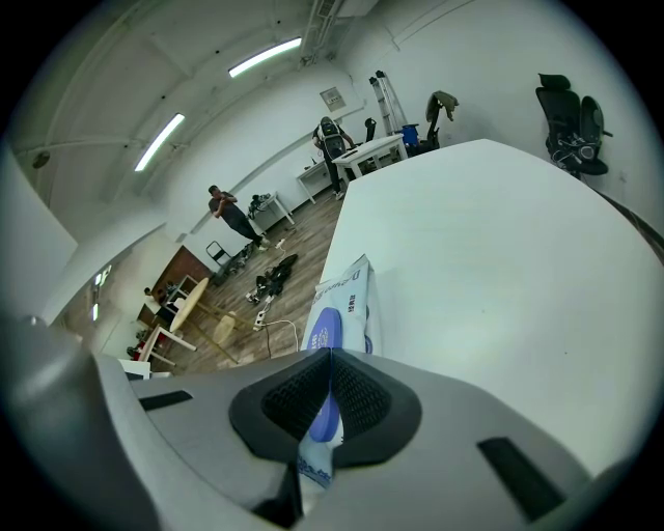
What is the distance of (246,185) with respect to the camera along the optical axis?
311.5 cm

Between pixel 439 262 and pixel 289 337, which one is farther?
pixel 289 337

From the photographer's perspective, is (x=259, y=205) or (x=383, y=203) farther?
(x=259, y=205)

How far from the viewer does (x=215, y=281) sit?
3269 mm

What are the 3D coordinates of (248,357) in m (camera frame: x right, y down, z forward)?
(-0.850, 0.881, 1.341)

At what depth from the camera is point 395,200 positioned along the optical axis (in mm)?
345

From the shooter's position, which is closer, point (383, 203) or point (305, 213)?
point (383, 203)

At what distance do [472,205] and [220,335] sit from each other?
1.949 meters

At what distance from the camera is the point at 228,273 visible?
3.431 metres

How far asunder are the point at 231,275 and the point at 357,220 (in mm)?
3740

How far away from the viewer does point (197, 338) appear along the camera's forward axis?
2.221 meters

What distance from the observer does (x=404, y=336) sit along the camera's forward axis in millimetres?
150

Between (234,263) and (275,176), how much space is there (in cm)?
229.8

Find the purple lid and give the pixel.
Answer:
(324, 333)

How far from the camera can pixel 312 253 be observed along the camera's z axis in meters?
1.987

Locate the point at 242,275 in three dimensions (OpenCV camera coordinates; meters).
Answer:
(-1.811, 0.110, 2.865)

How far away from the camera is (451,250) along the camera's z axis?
18.8cm

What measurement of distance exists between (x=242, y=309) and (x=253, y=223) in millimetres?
2480
